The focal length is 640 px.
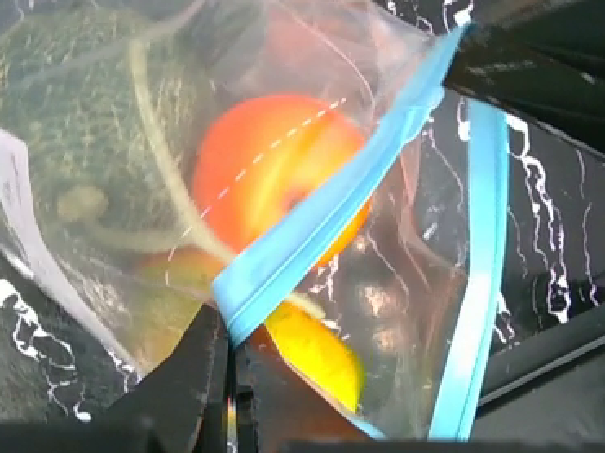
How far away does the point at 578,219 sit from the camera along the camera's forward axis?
0.54m

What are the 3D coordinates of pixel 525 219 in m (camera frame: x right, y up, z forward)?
(0.174, 0.006, 0.516)

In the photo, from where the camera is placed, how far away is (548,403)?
21.37 inches

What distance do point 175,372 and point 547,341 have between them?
50.2 cm

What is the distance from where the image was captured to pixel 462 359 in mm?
235

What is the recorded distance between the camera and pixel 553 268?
53.4cm

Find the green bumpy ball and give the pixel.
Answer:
(69, 114)

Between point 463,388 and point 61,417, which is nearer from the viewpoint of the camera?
point 463,388

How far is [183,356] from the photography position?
0.10 metres

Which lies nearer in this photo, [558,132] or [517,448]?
[517,448]

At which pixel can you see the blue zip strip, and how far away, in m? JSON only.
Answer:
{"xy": [313, 228], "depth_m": 0.133}

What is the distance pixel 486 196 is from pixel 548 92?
43 millimetres

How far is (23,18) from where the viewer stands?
34.0cm

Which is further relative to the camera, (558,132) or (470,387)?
(470,387)

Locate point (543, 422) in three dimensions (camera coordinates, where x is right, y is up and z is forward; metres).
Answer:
(0.198, -0.163, 0.541)

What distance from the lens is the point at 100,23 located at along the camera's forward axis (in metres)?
0.35

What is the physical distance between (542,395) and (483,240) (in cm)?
35.7

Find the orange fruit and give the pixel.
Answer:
(273, 162)

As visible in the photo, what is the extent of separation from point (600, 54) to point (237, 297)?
0.443 feet

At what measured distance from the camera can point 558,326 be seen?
54.4 centimetres
